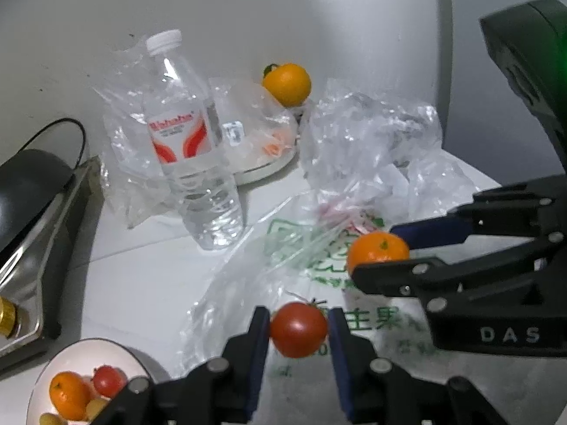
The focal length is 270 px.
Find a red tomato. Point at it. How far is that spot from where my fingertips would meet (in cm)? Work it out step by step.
Where the fingertips would meet: at (296, 318), depth ≈ 13.1 cm
Red tomato: at (299, 329), depth ≈ 11.6 cm
Forward = object depth - fingertip depth = 11.6 - 13.1 = -1.5 cm
Right of the fingertips ≈ 0.1 cm
Down from the fingertips ≈ 0.2 cm
Distance = √(forward² + right² + down²) = √((-1.5)² + 0.1² + 0.2²) = 1.5 cm
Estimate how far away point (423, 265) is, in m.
0.106
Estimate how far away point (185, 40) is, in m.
0.373
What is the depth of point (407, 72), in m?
0.603
